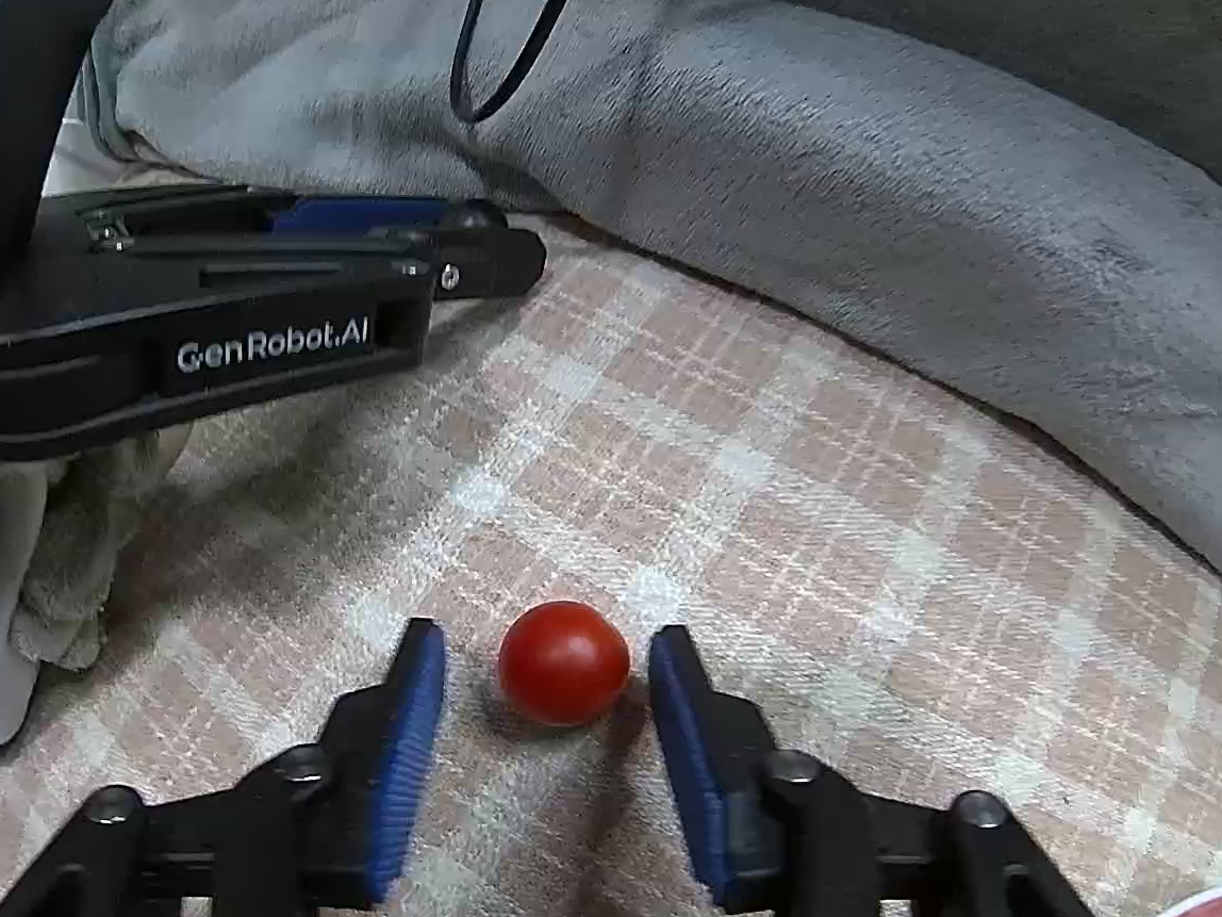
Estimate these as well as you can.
Not the length, the width: how wide is the red cherry tomato at <561, 655> (centimeters)? Number only.
=> 2.4
What's the 3D distance the red cherry tomato at <561, 655> to the grey blanket at <862, 174> (centimeters)? Number only.
=> 12.1
How far away from the viewer does the red cherry tomato at <561, 655> sit (centimeters)? Number only.
=> 11.8
